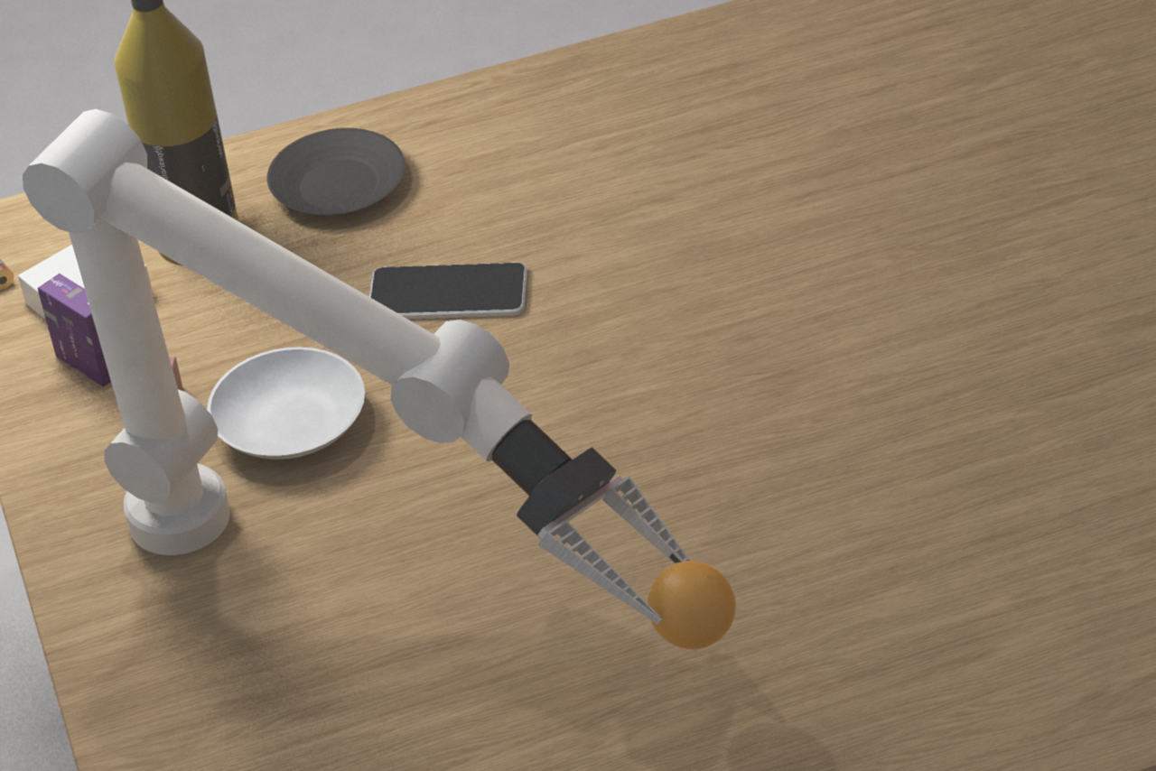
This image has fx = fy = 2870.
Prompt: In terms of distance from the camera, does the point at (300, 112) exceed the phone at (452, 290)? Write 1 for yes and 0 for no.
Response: 1

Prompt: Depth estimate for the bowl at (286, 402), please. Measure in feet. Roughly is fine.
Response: 9

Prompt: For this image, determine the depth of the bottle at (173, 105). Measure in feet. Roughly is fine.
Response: 9

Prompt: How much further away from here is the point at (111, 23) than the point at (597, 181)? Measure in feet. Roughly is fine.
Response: 5

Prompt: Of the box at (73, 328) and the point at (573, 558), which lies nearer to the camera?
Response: point at (573, 558)

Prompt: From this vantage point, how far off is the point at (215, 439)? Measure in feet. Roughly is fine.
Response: 9

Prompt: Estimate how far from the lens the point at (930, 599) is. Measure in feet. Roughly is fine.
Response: 8

